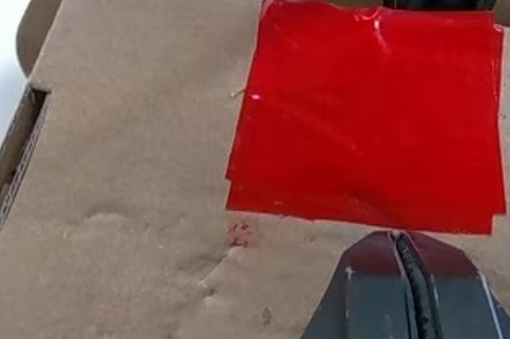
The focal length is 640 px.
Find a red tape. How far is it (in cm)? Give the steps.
Location: (372, 104)
Opposite edges: (243, 109), (497, 124)
Span in pixels = sqrt((497 - 243)^2 + (124 - 109)^2) = 254 px
Actual span: about 4.7 cm
Depth = focal length * actual span / span in pixels = 640 * 4.7 / 254 = 11.8 cm
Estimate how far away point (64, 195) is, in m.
0.112
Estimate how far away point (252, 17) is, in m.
0.130
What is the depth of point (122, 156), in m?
0.116
